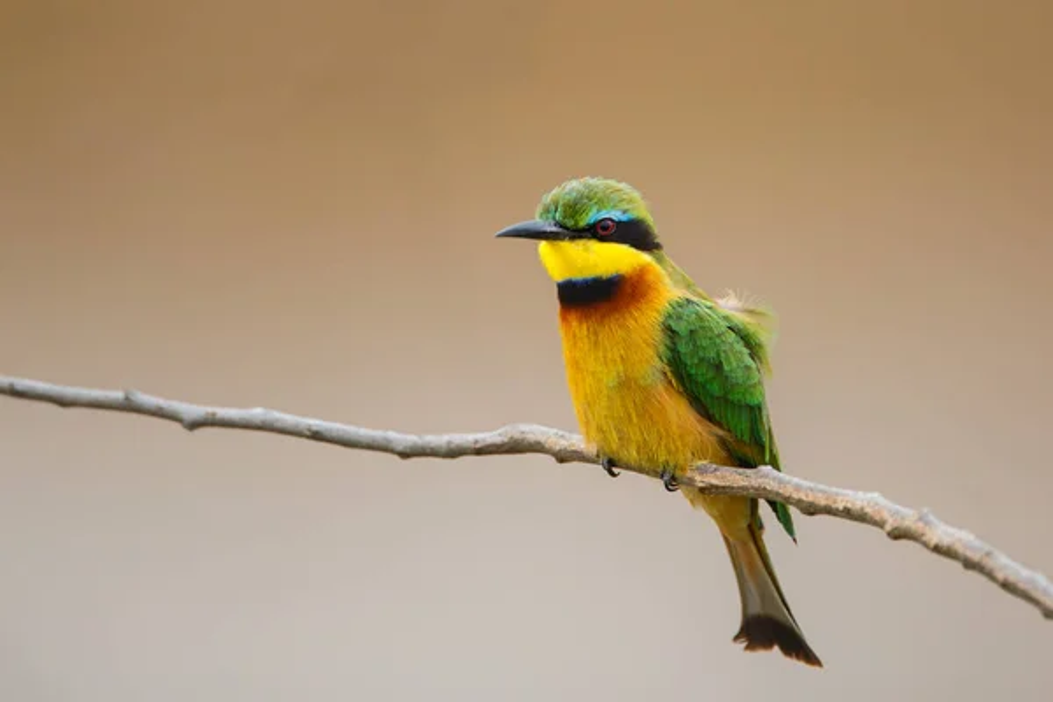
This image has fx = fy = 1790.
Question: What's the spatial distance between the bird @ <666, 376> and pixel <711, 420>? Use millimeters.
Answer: 18 millimeters.

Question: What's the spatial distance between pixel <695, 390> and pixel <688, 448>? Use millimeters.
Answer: 16 millimeters.

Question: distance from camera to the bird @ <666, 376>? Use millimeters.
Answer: 483 millimeters.

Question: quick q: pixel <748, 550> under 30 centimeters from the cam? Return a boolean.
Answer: False

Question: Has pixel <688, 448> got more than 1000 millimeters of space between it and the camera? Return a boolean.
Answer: False

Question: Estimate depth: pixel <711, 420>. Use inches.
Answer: 19.1 inches.

